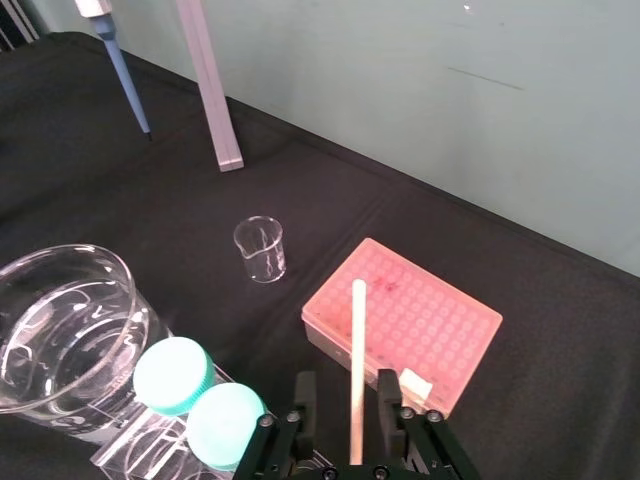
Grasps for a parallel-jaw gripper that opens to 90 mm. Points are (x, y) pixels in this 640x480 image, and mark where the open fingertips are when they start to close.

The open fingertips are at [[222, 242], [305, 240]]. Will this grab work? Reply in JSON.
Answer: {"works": true}

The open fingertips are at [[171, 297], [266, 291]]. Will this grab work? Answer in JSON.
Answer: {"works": false, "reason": "misses"}

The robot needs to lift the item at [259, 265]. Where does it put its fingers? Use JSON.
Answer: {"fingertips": [[228, 262], [296, 246]]}

